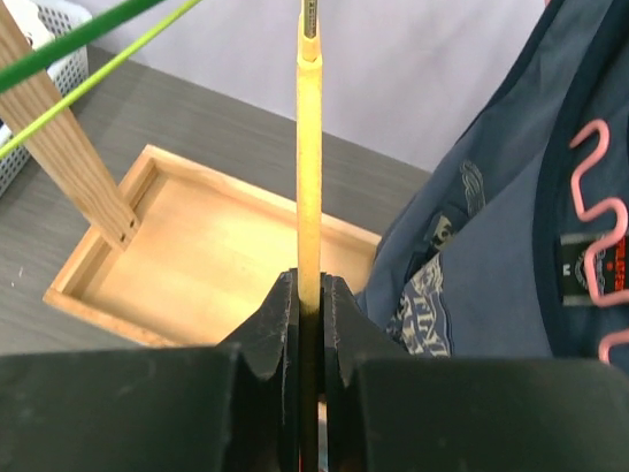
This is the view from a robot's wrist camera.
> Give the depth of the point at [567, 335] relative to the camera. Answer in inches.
around 9.4 inches
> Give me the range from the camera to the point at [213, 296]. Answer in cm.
around 58.7 centimetres
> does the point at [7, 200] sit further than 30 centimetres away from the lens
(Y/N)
Y
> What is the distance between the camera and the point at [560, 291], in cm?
around 24.9 centimetres
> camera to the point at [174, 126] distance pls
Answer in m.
around 0.690 metres
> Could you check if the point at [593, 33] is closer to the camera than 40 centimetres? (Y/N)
Y
